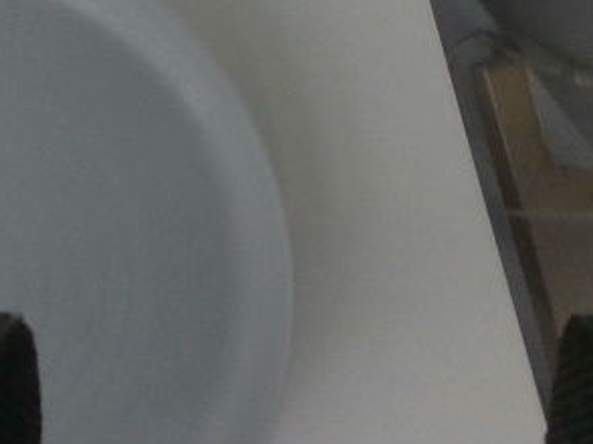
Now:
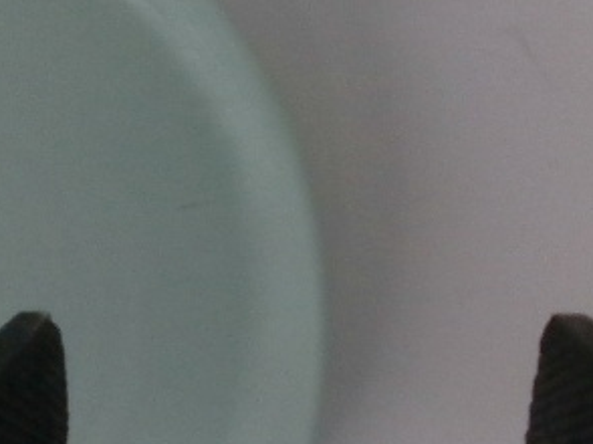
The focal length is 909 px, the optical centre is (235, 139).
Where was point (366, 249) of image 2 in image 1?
out of view
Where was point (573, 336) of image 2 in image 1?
on the gripper
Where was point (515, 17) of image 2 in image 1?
out of view
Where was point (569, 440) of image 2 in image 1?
on the gripper
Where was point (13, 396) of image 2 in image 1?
on the gripper
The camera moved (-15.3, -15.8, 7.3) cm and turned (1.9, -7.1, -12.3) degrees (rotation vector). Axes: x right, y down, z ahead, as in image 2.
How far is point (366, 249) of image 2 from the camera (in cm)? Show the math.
Same point in image 1: out of view, so can't triangulate
Depth by eye ≈ 18.3 cm
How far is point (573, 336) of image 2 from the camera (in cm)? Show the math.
Same point in image 1: it moves with the camera, so can't triangulate
Depth by eye ≈ 10.8 cm
